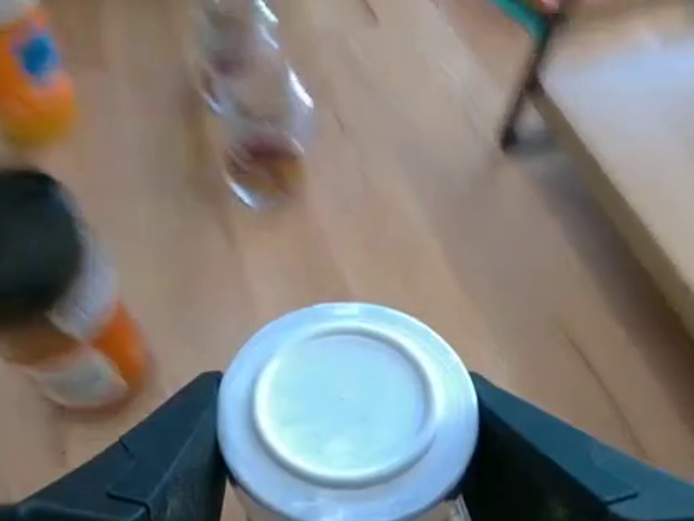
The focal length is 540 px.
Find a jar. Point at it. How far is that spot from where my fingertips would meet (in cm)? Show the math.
Where the fingertips would meet: pixel (340, 395), depth: about 10.9 cm
Jar: pixel (351, 406), depth: about 8.4 cm
Forward = object depth - fingertip depth = 8.4 - 10.9 = -2.5 cm
Right of the fingertips: about -0.1 cm
Down from the fingertips: about -0.3 cm
Straight-line distance = sqrt(forward^2 + right^2 + down^2) = sqrt((-2.5)^2 + (-0.1)^2 + (-0.3)^2) = 2.5 cm
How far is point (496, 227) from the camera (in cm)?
27.0
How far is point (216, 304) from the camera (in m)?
0.247
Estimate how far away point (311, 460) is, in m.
0.078
